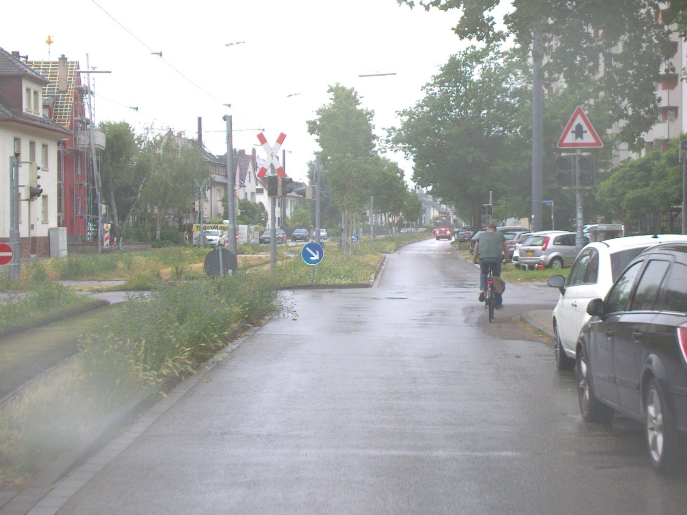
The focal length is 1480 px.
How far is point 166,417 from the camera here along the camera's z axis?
468 inches

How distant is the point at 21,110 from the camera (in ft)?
233

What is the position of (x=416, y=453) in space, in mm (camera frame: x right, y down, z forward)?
(494, 1331, 10082)

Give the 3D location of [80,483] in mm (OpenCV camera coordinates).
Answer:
(-1556, 1333, 8799)

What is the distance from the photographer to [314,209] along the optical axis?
127 feet

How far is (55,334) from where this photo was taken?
20.3 metres

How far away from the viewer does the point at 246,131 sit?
39.4 m

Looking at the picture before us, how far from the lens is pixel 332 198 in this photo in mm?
43630

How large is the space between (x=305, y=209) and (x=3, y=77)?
132ft

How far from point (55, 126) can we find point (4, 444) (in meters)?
68.9

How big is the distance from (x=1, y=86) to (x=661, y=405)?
218ft

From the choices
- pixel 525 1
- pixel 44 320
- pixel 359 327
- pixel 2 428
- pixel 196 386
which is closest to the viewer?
pixel 2 428

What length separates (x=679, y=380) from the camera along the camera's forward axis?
8.95 metres

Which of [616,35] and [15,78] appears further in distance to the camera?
[15,78]

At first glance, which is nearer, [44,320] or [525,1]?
[44,320]

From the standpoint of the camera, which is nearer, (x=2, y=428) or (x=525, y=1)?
(x=2, y=428)

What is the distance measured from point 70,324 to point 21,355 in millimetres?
5361

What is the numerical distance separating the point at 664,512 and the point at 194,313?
9192mm

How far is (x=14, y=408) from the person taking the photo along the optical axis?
12.0 m

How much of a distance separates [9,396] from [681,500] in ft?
22.6

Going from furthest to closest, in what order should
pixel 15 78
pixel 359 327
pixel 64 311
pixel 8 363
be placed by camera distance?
pixel 15 78 > pixel 359 327 > pixel 64 311 > pixel 8 363

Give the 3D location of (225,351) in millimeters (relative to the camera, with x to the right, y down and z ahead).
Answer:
(-1353, 1064, 16928)

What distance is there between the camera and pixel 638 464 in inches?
388
